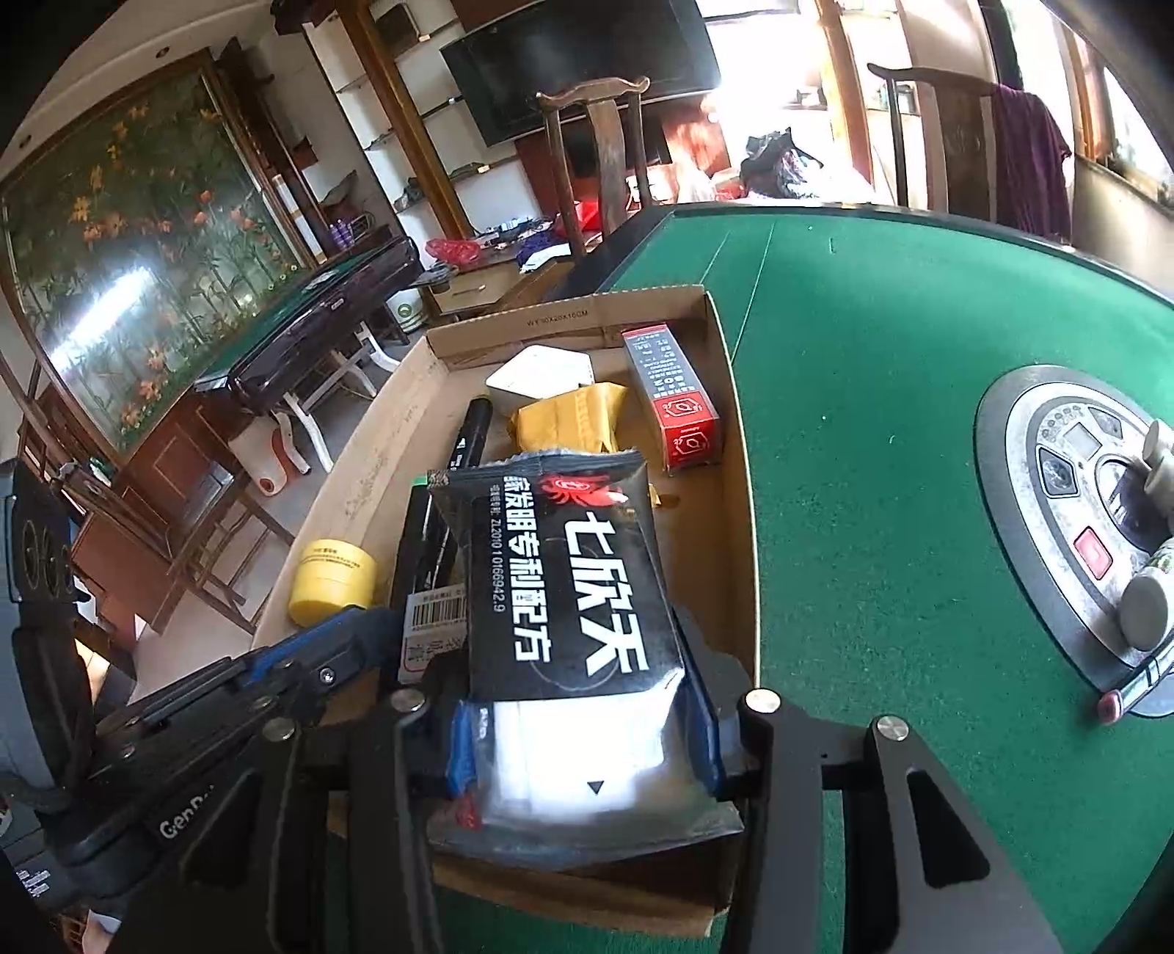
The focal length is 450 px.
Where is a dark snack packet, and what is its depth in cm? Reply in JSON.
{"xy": [569, 607], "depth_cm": 10.0}
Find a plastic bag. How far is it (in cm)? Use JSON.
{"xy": [580, 773], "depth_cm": 7.7}
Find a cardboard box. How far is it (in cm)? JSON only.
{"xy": [368, 514], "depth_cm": 24.5}
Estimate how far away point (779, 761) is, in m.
0.061
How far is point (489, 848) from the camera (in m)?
0.071
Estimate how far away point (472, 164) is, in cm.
202.9
